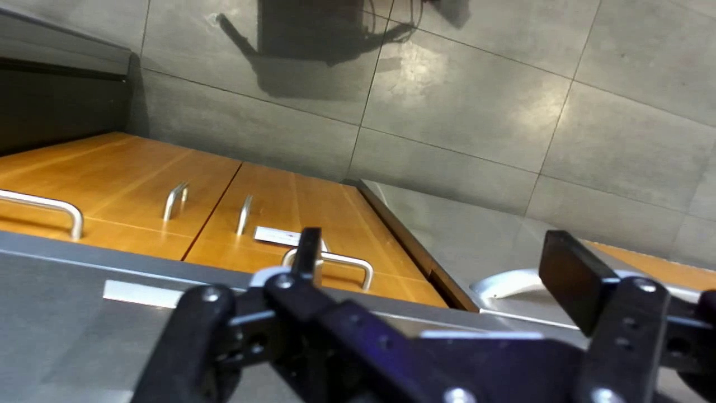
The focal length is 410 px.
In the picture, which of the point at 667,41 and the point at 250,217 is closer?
the point at 250,217

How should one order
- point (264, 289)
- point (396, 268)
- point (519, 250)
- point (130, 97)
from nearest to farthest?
point (264, 289) → point (396, 268) → point (519, 250) → point (130, 97)

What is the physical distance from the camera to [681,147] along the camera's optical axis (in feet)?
4.41

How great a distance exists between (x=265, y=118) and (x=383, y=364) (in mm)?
1098

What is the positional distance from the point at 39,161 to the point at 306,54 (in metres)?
0.67

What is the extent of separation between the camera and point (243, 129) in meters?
1.11

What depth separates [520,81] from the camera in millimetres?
1210

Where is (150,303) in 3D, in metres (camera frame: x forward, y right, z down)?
(0.333, -0.170, 0.082)

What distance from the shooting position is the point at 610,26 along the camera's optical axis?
3.985ft

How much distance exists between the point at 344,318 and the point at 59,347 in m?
0.35

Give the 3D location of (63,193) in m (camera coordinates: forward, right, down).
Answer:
(0.516, -0.372, -0.011)

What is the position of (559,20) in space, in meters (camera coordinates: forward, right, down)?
(1.187, 0.576, -0.527)

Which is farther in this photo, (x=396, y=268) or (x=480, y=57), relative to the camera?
(x=480, y=57)

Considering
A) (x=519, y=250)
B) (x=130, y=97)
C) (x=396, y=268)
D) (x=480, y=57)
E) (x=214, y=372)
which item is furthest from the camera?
(x=480, y=57)

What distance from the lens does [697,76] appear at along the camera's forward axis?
1.29 metres

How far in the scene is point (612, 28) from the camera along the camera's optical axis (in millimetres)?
1217

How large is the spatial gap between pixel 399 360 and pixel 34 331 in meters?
0.37

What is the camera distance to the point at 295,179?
99.5 cm

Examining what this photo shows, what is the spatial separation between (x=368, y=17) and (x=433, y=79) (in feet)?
0.81

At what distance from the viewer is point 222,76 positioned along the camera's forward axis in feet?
3.50

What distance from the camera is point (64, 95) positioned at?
0.73 metres

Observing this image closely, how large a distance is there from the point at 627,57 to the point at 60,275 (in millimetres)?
1481

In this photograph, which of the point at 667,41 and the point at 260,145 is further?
the point at 667,41
